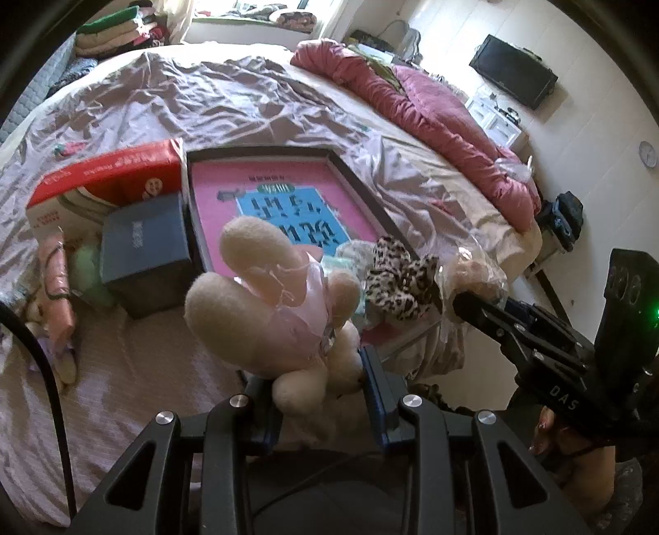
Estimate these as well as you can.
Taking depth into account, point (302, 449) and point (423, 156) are 74.0 centimeters apart.
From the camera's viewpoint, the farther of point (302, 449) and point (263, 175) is point (263, 175).
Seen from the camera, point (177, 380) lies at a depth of 16.1 centimeters.
